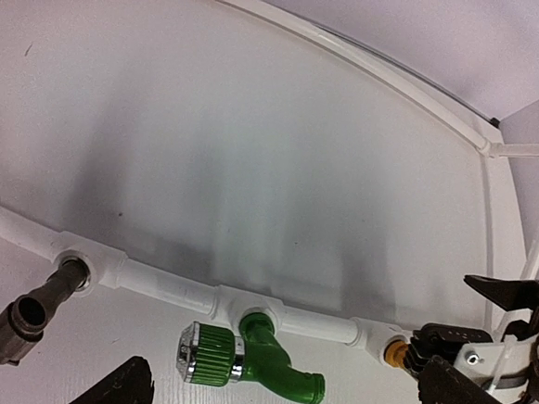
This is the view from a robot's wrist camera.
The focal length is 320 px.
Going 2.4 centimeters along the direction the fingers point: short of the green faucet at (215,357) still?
Yes.
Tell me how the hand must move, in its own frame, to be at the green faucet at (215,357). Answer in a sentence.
The TCP reaches the green faucet at (215,357) after a tool-frame translation of 0.041 meters to the left, 0.051 meters down and 0.048 meters forward.
